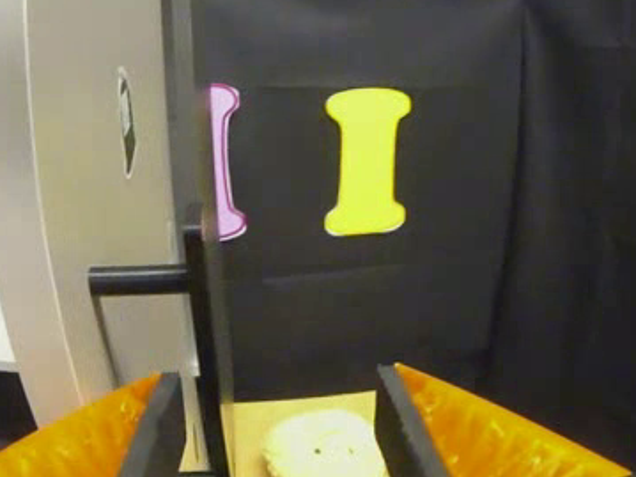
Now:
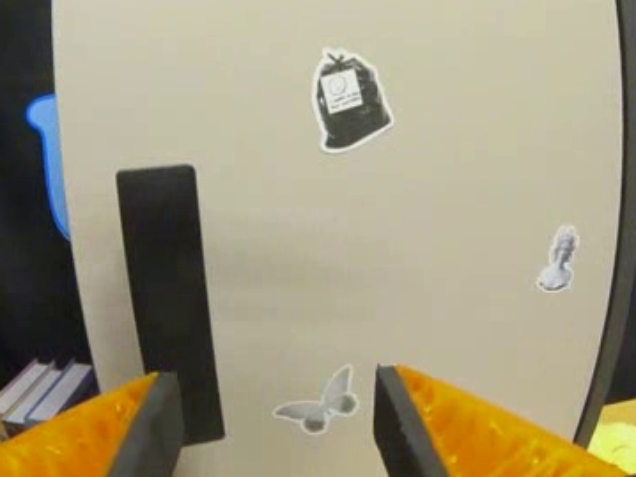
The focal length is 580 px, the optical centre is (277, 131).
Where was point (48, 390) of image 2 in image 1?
out of view
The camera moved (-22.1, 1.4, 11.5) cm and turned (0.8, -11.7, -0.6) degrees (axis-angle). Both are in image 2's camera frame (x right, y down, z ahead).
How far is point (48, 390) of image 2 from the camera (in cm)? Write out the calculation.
Match in image 1: out of view, so can't triangulate
Depth by eye ~ 54.8 cm
